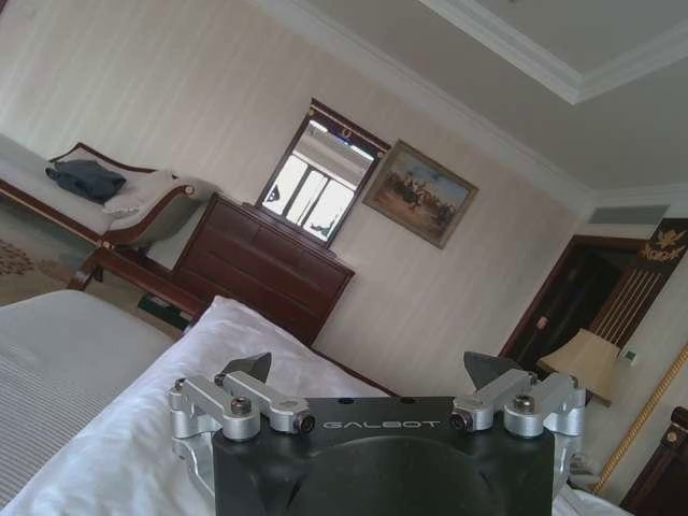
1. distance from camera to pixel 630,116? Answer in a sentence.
Measured from the camera, pixel 630,116 is 242.9 centimetres away.
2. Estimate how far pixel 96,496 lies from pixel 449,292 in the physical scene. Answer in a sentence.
A string stretched from pixel 449,292 to pixel 96,496 would measure 335.6 centimetres.
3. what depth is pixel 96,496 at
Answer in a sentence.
The estimated depth of pixel 96,496 from the camera is 56.2 centimetres.
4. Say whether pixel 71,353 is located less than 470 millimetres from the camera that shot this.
No.
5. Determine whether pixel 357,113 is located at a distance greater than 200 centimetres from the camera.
Yes.
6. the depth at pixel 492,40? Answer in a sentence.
The distance between the lens and pixel 492,40 is 247.7 centimetres.
